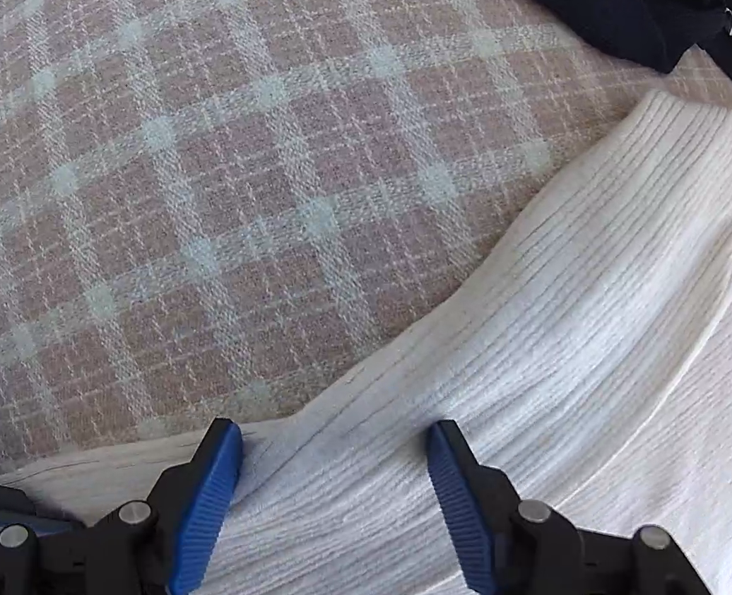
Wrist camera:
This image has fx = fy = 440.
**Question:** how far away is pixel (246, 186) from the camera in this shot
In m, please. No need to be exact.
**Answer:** 0.12m

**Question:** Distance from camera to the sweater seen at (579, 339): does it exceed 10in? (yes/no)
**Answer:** no

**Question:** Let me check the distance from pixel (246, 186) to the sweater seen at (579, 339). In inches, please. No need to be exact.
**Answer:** 4in

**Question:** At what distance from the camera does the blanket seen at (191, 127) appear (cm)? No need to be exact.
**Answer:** 12cm

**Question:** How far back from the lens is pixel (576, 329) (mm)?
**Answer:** 121mm

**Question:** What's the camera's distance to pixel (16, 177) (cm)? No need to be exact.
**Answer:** 11cm

